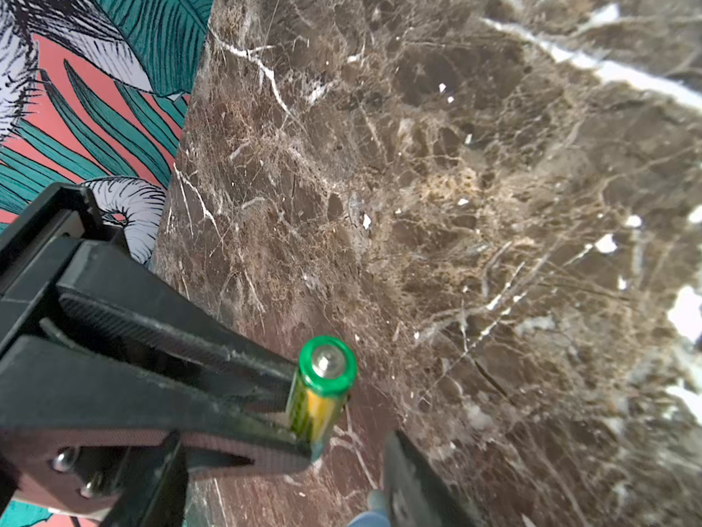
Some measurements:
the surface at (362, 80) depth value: 23.4 centimeters
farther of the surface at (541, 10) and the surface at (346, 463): The surface at (346, 463)
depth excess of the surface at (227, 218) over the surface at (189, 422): 28.4 centimeters
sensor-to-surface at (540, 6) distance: 16.4 centimeters
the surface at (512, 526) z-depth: 18.8 centimeters
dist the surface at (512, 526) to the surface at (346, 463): 10.5 centimeters
